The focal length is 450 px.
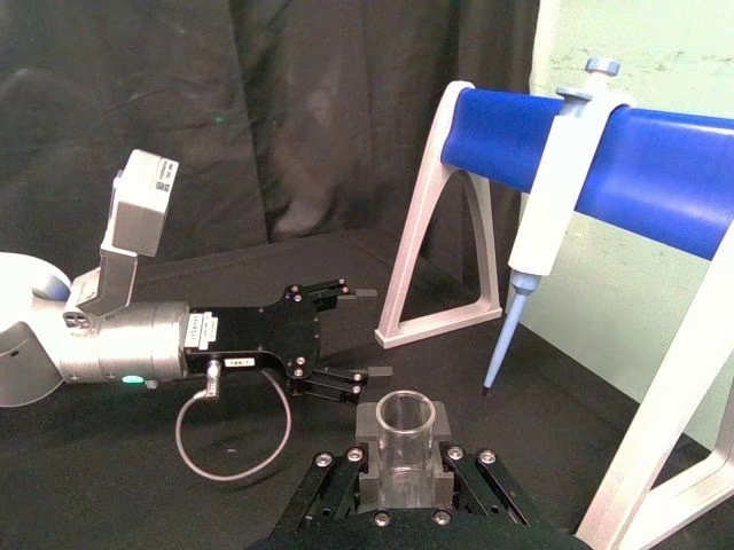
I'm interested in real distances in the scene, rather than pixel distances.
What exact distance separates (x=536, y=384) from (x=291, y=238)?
47.4 centimetres

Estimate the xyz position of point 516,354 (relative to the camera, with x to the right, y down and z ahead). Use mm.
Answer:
(164, 85, 489)

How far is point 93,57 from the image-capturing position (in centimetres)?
57.1

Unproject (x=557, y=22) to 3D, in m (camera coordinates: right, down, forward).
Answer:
(0.311, -0.411, 0.724)

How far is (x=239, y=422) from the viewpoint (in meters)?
0.403

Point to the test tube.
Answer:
(404, 427)

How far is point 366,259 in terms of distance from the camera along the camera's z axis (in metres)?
0.702

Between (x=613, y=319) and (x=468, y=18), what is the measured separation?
544mm

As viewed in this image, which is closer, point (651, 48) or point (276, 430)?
point (276, 430)

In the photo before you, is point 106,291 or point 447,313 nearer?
point 106,291

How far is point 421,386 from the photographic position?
453mm

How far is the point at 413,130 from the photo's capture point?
0.762m

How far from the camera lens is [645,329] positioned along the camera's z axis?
0.705m

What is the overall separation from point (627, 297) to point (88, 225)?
834 mm

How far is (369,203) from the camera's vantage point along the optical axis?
0.800 meters

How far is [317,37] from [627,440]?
2.089 feet

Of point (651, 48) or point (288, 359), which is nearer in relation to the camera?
point (288, 359)

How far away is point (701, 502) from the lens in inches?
12.56
